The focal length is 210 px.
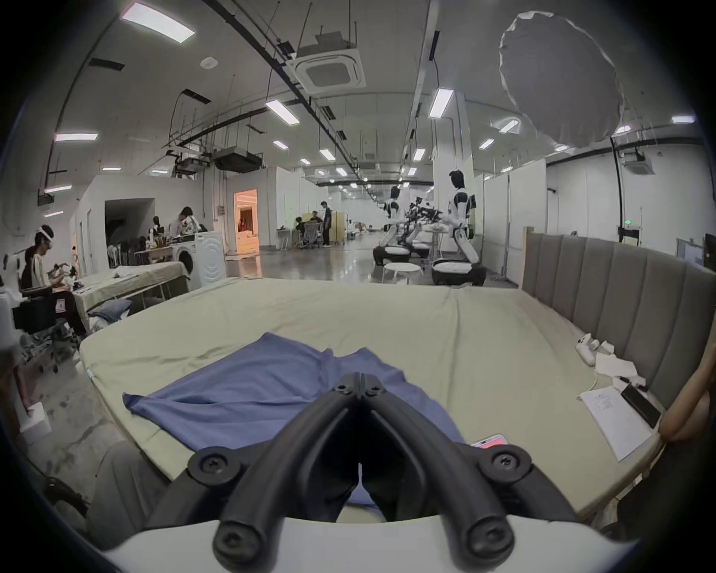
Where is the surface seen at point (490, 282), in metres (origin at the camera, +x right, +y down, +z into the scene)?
(2.075, -0.066, 2.896)

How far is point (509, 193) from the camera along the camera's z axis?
259.8 centimetres

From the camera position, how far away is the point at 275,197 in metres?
6.771

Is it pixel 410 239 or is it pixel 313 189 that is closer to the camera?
pixel 410 239

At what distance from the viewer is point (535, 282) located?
2.812 ft

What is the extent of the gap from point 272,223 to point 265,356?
298.27 inches

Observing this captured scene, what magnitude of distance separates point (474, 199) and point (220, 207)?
8250mm

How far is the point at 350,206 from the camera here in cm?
773.5

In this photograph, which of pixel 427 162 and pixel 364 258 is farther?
pixel 427 162

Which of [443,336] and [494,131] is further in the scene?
[494,131]

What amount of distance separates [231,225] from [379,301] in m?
8.353

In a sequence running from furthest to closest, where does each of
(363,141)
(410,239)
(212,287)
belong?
(363,141)
(410,239)
(212,287)

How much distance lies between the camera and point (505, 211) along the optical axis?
110.18 inches

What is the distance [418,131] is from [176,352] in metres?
8.172

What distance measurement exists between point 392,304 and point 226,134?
29.580 ft

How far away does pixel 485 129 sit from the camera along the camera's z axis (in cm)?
525.7

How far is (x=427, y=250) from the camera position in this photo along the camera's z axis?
498.4 cm

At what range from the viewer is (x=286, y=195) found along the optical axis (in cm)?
724.3

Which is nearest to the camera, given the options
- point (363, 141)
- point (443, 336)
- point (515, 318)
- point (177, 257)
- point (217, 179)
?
point (443, 336)

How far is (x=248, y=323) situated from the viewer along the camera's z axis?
66.0 centimetres

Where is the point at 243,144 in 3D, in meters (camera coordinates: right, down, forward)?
(-4.375, -5.436, 6.154)

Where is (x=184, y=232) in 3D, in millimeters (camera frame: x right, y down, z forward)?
(-2388, -752, 2224)

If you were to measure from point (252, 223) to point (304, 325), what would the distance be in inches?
317.86
